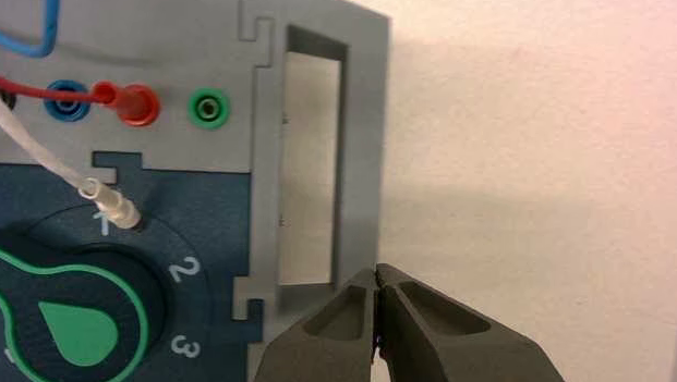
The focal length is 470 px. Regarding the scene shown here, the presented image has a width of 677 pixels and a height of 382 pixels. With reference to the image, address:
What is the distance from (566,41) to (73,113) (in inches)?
9.66

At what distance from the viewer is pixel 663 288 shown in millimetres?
274

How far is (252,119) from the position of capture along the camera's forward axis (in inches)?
6.41

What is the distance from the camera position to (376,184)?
7.02 inches

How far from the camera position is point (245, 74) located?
0.530ft

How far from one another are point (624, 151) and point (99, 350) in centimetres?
27.9

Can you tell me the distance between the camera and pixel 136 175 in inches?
6.29

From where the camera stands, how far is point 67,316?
0.462 feet

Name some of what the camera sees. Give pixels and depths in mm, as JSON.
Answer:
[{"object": "green knob", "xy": [65, 321], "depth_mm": 141}]

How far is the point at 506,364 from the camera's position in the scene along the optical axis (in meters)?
0.076

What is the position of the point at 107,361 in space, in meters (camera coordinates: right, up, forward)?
(-0.072, -0.053, 0.144)

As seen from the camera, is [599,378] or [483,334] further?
[599,378]

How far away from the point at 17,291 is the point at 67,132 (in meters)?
0.053

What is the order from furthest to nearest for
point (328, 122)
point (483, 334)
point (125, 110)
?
point (328, 122)
point (125, 110)
point (483, 334)

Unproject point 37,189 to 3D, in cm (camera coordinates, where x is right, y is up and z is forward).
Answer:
(-10.0, 0.0, 15.7)

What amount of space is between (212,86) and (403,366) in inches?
4.35

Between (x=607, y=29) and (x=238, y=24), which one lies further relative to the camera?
(x=607, y=29)

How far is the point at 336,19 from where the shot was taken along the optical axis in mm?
171
